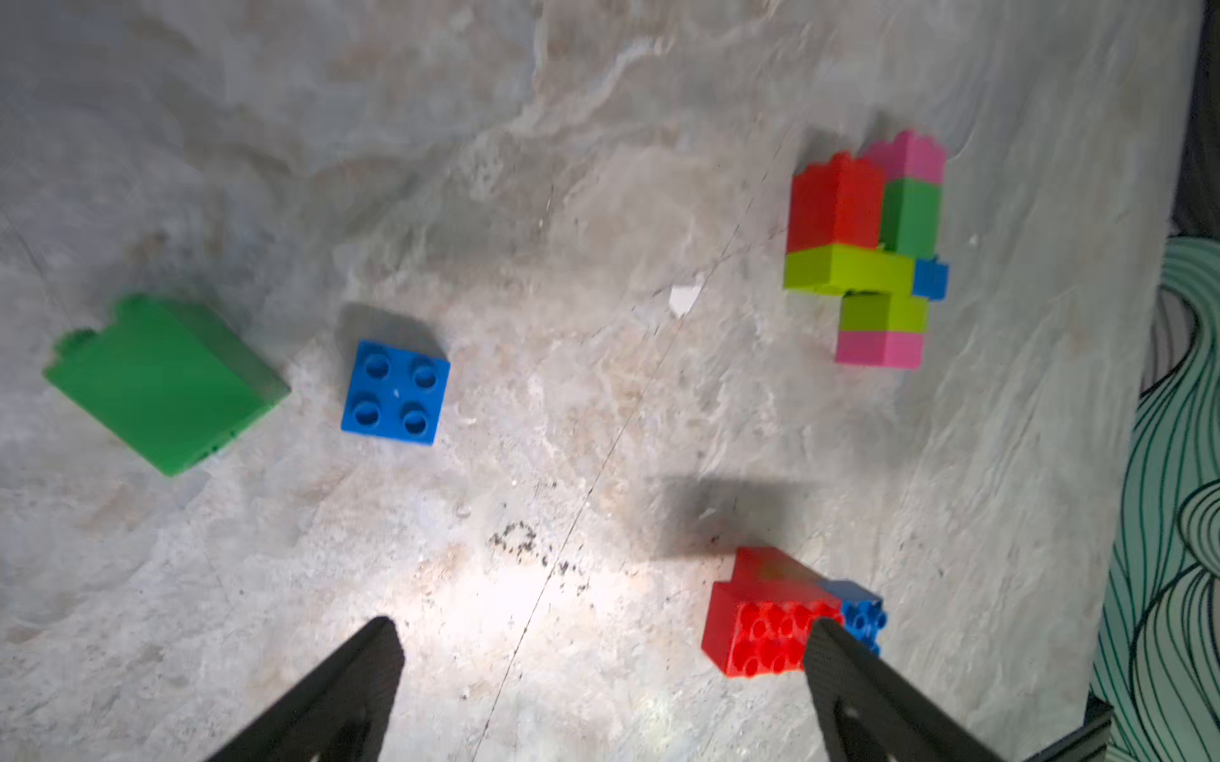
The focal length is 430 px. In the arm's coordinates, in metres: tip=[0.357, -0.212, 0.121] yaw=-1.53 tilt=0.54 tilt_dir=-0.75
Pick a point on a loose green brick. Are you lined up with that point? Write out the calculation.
Loose green brick: pixel (164, 382)
Where the gripper would land: (508, 482)
Gap right in the image ~ -0.104 m
Gap up in the image ~ 0.050 m
Image right, in the arm's axes = (cos(yaw), sin(yaw)) = (cos(-1.53), sin(-1.53)) = (0.041, -0.999)
Image up, in the arm's axes = (-sin(yaw), cos(yaw)) = (0.999, 0.041)
Move = gap right * image right + gap up * image up = -0.104 * (0.041, -0.999) + 0.050 * (0.999, 0.041) = (0.046, 0.106) m
Goal = tip + move = (0.357, -0.212) + (0.046, 0.106) = (0.403, -0.106) m
Distance to move = sqrt(0.046**2 + 0.106**2) = 0.116 m
Lined up (within 0.02 m)? 0.116 >= 0.02, so no
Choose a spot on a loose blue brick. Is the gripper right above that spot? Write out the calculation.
Loose blue brick: pixel (394, 392)
Where the gripper would land: (508, 482)
Gap right in the image ~ -0.044 m
Gap up in the image ~ 0.044 m
Image right, in the arm's axes = (cos(yaw), sin(yaw)) = (cos(-1.53), sin(-1.53)) = (0.041, -0.999)
Image up, in the arm's axes = (-sin(yaw), cos(yaw)) = (0.999, 0.041)
Move = gap right * image right + gap up * image up = -0.044 * (0.041, -0.999) + 0.044 * (0.999, 0.041) = (0.042, 0.046) m
Goal = tip + move = (0.357, -0.212) + (0.042, 0.046) = (0.399, -0.166) m
Distance to move = sqrt(0.042**2 + 0.046**2) = 0.062 m
Lined up (within 0.02 m)? 0.062 >= 0.02, so no
